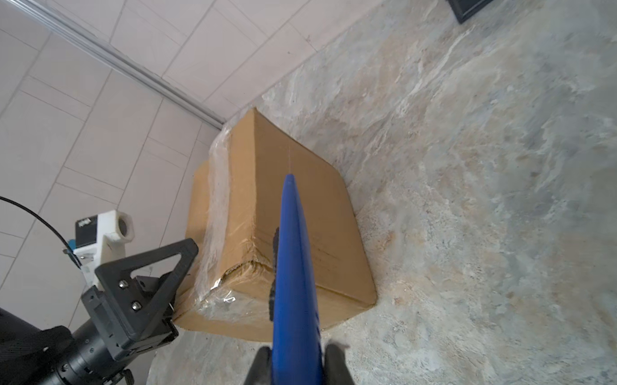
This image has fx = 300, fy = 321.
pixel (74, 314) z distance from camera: 24.1 in
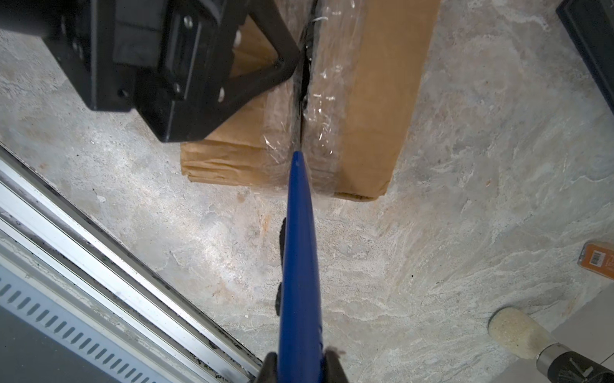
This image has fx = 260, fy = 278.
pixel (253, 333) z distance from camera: 13.4 in
